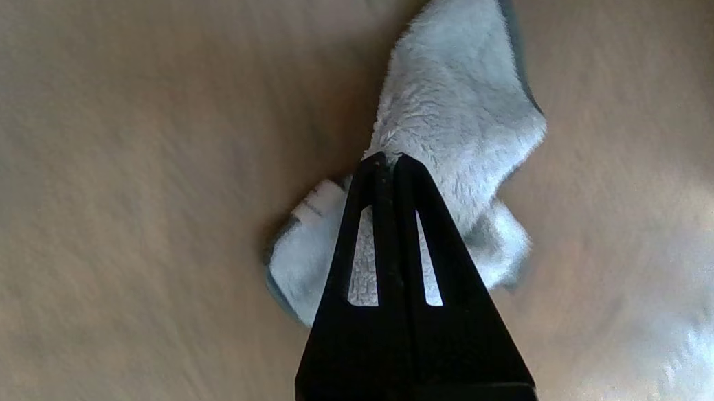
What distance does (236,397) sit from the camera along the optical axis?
229 millimetres

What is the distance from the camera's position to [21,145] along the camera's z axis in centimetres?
14.2

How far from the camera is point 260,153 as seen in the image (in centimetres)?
17.7

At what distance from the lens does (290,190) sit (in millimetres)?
191

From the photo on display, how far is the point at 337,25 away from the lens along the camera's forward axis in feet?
0.56

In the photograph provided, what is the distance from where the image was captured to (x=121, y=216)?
0.531ft

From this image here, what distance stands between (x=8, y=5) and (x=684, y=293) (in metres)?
0.51

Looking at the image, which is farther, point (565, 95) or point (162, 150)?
point (565, 95)

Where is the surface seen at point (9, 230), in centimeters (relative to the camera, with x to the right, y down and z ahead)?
(-11.7, 1.0, 14.8)

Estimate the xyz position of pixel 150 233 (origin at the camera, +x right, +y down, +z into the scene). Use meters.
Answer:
(-0.079, 0.013, 0.170)

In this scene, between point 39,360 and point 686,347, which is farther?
point 686,347

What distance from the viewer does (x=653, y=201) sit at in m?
0.32

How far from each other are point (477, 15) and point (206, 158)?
0.406ft

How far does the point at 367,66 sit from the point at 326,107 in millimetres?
24

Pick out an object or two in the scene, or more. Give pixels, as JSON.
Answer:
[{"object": "cloth", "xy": [454, 110]}]

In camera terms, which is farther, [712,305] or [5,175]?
[712,305]

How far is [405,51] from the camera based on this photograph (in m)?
0.18

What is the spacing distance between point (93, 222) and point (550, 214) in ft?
0.81
